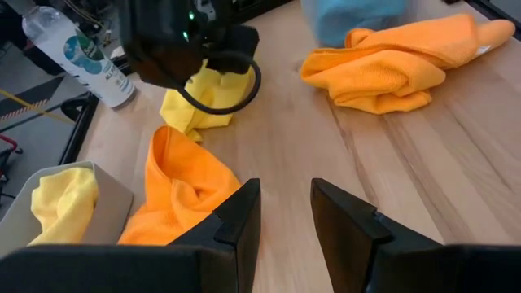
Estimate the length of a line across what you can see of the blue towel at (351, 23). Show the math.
Physical span ≈ 12.8 cm
Endpoints: (310, 23), (398, 23)
Span in pixels = 398 − 310 = 88 px
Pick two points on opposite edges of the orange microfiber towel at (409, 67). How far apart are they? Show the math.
Physical span ≈ 10.5 cm
Endpoints: (404, 25), (415, 108)
Span in pixels = √((415 − 404)² + (108 − 25)²) = 84 px
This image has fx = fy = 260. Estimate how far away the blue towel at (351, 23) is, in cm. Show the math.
Depth = focal length × physical span ÷ span in pixels = 260 × 12.8 ÷ 88 = 37.8 cm
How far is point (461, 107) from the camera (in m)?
0.30
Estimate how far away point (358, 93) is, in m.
0.32
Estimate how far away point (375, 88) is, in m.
0.30
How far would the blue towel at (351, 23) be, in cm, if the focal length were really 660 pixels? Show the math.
Depth = focal length × physical span ÷ span in pixels = 660 × 12.8 ÷ 88 = 96.0 cm
